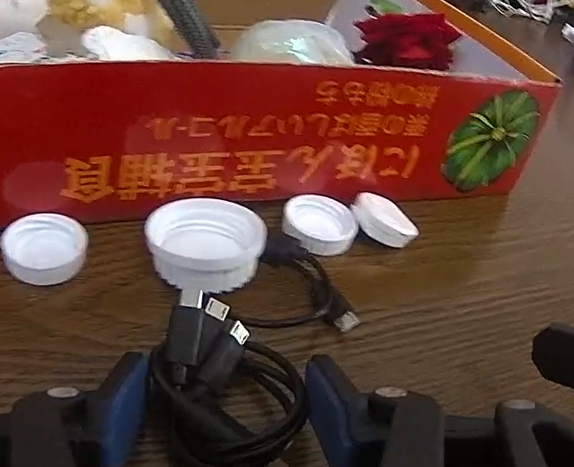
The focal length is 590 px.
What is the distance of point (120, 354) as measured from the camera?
179mm

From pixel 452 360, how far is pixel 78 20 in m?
0.211

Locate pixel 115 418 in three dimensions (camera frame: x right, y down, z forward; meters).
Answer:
(-0.032, 0.035, 0.104)

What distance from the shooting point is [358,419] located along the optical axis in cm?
10.9

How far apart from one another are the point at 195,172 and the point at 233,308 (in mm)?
55

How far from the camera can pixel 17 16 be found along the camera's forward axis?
279mm

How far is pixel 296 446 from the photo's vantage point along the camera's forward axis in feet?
0.536

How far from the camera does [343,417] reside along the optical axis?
112 millimetres

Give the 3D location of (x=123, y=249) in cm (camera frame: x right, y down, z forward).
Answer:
(-6.2, 0.6, 21.6)

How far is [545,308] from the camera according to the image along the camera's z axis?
0.801 feet

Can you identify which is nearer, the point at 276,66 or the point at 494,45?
the point at 276,66

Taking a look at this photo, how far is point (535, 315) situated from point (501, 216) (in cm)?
7.3

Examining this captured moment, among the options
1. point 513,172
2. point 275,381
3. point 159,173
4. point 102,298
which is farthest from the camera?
point 513,172

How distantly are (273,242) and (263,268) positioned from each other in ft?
0.035

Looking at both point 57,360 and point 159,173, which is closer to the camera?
point 57,360

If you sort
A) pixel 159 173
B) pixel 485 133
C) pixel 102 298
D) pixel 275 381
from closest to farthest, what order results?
pixel 275 381, pixel 102 298, pixel 159 173, pixel 485 133

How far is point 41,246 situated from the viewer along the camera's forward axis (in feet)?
0.635

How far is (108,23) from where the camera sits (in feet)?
0.786

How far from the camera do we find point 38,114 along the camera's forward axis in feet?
0.589

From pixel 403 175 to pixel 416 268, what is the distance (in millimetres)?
47

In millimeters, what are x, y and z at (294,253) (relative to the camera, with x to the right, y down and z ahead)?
(3, 8, 228)

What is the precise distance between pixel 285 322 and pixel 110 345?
2.37 inches

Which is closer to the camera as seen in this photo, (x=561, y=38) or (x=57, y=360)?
(x=57, y=360)
